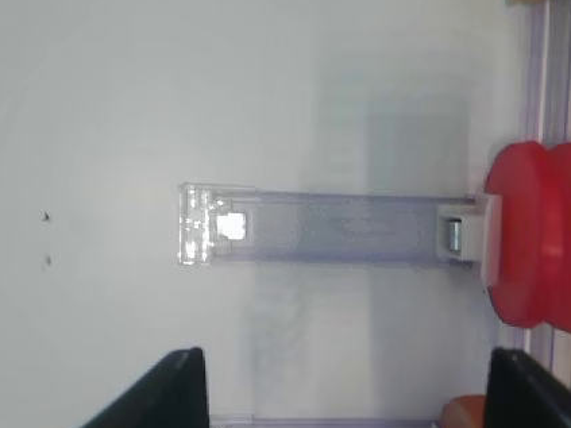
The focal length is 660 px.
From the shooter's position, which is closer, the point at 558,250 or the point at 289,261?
the point at 558,250

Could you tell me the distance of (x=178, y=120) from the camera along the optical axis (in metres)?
0.321

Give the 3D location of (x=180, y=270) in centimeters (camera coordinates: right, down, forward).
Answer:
(-5.1, 2.8, 32.6)

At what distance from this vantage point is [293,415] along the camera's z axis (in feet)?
1.094

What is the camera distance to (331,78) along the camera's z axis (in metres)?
0.320

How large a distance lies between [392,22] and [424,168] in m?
0.072

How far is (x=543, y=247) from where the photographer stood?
24.3 centimetres

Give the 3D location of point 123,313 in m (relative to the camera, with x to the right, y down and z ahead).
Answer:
(-0.078, 0.048, 0.328)

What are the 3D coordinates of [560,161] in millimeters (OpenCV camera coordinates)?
(114, -22, 266)

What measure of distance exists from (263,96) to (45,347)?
159 millimetres

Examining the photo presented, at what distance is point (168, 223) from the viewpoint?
0.324 meters

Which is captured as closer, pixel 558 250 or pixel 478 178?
pixel 558 250

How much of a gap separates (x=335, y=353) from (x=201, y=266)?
7.9 cm

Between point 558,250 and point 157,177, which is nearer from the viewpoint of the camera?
point 558,250

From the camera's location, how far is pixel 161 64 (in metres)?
0.319

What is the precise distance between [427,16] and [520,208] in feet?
0.371

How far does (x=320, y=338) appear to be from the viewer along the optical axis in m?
0.330

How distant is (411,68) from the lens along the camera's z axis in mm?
320

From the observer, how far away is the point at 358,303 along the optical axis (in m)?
0.329

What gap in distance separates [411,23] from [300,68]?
5.8cm

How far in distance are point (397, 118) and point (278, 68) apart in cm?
6.2
